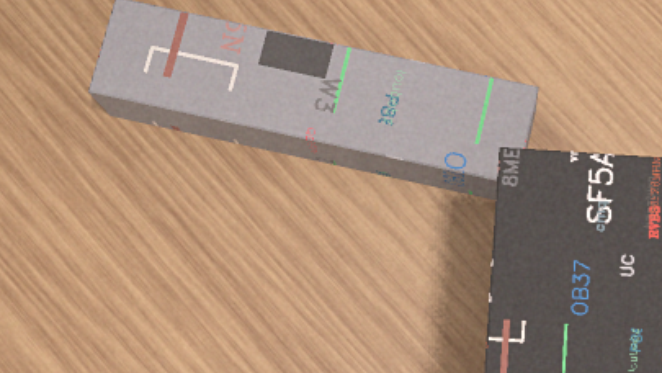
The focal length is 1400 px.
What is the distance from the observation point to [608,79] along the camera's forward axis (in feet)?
2.102

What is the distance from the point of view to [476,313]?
623 mm

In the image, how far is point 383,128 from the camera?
60.5 centimetres

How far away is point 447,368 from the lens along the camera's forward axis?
619mm

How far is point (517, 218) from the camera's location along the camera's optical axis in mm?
480

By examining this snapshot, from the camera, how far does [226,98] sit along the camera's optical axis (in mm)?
616

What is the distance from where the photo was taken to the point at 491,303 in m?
0.475

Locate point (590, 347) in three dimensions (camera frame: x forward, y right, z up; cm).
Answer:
(46.7, 8.7, -5.4)

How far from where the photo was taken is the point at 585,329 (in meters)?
0.469

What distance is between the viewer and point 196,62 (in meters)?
0.621
